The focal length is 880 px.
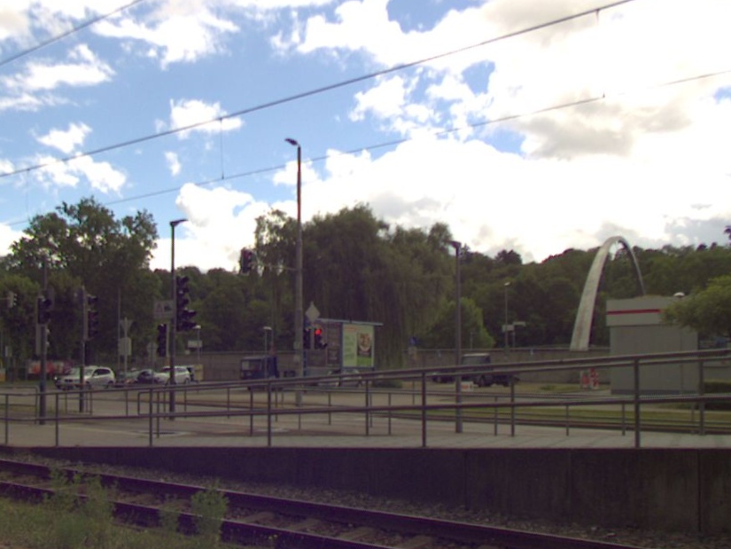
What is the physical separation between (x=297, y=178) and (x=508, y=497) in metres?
30.1

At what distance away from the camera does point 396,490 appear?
10435 mm

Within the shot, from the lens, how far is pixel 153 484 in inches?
462

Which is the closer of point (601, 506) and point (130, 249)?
point (601, 506)

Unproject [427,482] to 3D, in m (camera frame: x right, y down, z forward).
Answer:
(0.69, 2.33, 10.24)

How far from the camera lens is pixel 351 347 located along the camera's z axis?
54637 mm

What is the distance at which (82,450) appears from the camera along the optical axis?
14530 mm

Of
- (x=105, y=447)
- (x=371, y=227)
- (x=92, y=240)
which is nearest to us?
(x=105, y=447)

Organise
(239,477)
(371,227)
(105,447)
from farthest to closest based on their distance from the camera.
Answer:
1. (371,227)
2. (105,447)
3. (239,477)

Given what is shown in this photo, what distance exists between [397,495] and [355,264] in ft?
188

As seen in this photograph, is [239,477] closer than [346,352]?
Yes

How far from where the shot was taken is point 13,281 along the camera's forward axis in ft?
224

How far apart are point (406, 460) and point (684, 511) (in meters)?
3.00

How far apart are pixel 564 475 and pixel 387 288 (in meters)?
57.6

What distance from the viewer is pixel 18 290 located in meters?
67.1

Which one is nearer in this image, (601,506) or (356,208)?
(601,506)

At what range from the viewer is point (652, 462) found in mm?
8951

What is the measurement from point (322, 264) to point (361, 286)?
10.7 feet

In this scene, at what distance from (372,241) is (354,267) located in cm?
310

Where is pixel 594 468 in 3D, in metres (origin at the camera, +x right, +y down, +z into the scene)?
(2.26, 1.90, 9.22)

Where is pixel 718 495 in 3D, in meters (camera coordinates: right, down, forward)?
(3.19, 1.99, 8.60)

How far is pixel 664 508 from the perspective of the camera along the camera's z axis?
8.80 m

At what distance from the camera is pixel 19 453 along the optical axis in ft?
46.8
